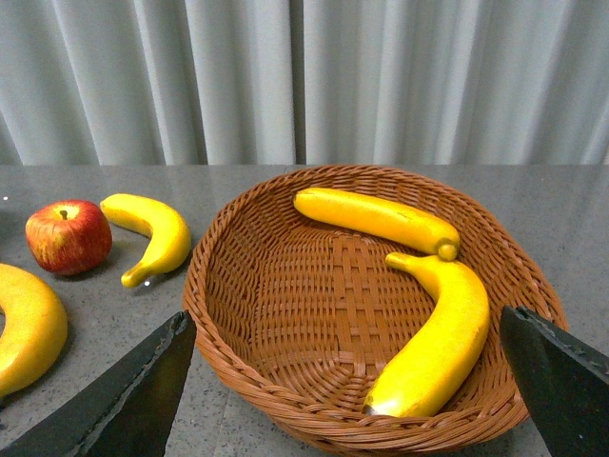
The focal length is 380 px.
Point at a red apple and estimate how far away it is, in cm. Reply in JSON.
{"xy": [68, 235], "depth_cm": 35.6}
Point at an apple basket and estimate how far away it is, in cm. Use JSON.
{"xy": [299, 308], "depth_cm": 32.3}
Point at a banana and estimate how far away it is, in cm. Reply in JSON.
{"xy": [423, 375], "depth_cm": 21.8}
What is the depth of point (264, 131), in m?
0.67
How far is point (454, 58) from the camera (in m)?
0.59
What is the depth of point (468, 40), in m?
0.56
